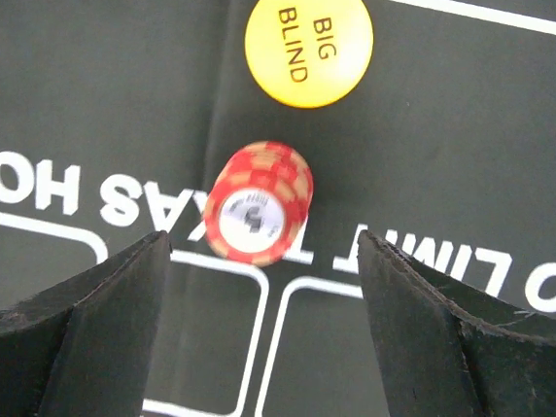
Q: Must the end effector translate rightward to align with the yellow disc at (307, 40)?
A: yes
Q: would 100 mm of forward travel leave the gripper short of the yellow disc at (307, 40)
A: no
